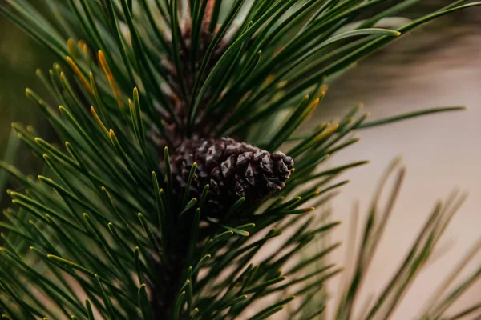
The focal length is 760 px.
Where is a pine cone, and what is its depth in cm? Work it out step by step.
Pixel: (228, 171)
Opposite edges: (172, 170), (289, 174)
Apparent size = sqrt((289 - 172)**2 + (174 - 170)**2) = 117 px
Real size ~ 4.5 cm
Depth = focal length * real size / apparent size = 760 * 4.5 / 117 = 29.2 cm
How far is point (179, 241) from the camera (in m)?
0.317
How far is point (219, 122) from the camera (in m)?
0.328
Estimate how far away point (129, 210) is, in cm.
33.8
